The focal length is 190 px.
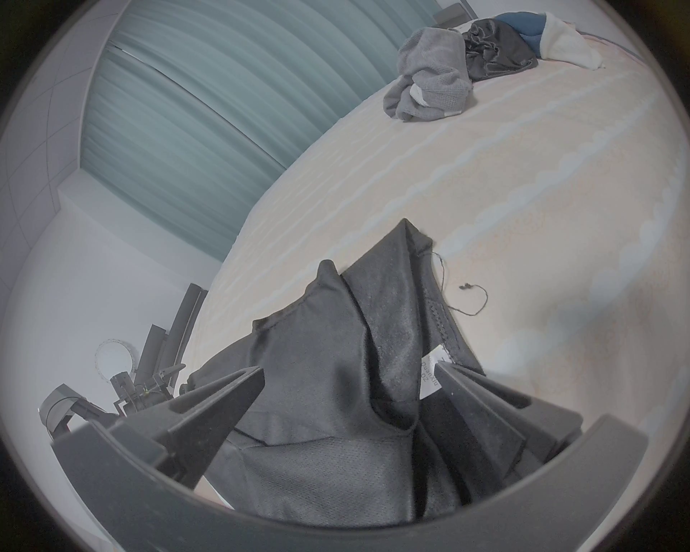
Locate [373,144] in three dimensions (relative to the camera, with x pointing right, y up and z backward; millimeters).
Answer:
(54, 239, -293)

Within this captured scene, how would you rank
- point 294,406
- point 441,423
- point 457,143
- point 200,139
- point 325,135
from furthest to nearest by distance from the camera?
point 200,139 → point 325,135 → point 457,143 → point 294,406 → point 441,423

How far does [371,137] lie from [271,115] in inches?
47.25

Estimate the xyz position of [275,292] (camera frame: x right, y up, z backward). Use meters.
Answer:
(-0.102, -0.025, -0.265)

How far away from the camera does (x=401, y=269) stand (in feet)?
0.40

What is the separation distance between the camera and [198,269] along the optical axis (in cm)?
196.8

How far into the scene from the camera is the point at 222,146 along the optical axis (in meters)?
1.09

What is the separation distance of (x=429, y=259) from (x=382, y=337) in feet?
0.20

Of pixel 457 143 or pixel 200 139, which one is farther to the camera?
pixel 200 139

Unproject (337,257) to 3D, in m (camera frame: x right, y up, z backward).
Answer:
(-0.007, 0.020, -0.197)

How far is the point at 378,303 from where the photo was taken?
0.13m

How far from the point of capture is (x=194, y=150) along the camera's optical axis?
1.07 metres

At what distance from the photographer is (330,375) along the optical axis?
125 mm

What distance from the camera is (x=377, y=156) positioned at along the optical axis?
25.9 cm

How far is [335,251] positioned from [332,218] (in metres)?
0.07

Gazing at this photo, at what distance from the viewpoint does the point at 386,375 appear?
0.10 metres

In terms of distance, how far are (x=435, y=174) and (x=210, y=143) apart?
67.67 inches

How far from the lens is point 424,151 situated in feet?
0.60

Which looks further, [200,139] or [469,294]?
[200,139]

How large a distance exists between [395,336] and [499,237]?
0.09m

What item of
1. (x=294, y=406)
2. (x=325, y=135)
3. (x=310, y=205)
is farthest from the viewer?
(x=325, y=135)

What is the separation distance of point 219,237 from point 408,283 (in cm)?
230.6

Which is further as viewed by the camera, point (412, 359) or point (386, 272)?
point (386, 272)
